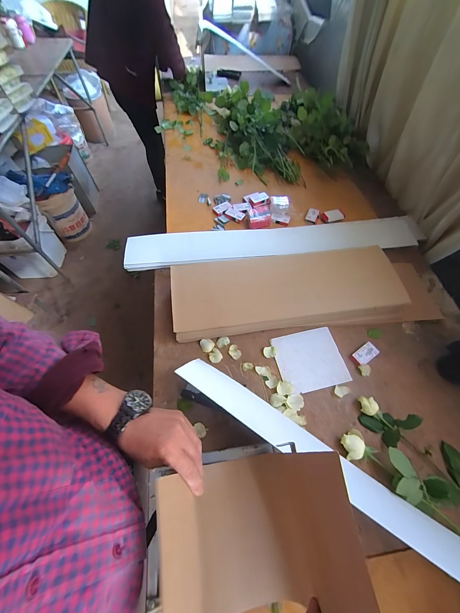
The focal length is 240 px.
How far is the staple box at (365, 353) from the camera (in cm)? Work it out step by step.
Edge pixels: (355, 362), (375, 346)
Physical size ≈ 6.7 cm
Apparent size = √((375 - 355)² + (362 - 346)²) = 26 px
Distance from the camera = focal length × physical size / apparent size = 240 × 6.7 / 26 = 61.8 cm
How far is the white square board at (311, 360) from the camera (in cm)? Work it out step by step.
Edge pixels: (279, 371), (341, 355)
Physical size ≈ 17.0 cm
Apparent size = √((341 - 279)² + (371 - 355)²) = 64 px
Distance from the camera = focal length × physical size / apparent size = 240 × 17.0 / 64 = 63.8 cm
